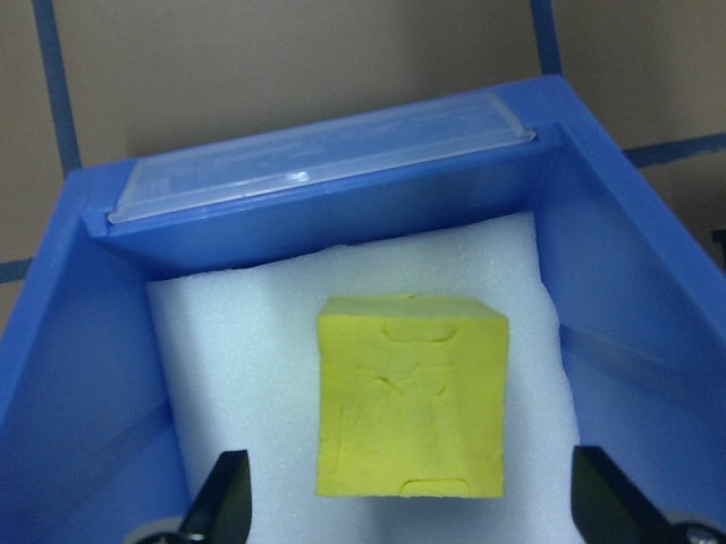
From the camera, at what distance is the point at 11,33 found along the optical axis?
0.241 meters

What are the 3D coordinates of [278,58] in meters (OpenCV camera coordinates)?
(-0.040, -0.097, 0.237)

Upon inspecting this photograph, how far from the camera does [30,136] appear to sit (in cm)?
24.6

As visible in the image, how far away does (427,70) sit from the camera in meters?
0.240

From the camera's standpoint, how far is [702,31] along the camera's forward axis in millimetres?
233

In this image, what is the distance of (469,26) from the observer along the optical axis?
0.238m

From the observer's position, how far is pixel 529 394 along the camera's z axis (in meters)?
0.229

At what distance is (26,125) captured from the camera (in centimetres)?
24.6

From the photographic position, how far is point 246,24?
23.5cm

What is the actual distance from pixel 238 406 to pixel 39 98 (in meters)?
0.171

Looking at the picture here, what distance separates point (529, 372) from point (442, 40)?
0.154m

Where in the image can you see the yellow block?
(411, 397)

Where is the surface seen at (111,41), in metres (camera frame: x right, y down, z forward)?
(-0.116, -0.105, 0.237)

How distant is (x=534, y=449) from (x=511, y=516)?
32 mm

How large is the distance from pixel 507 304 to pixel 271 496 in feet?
0.443
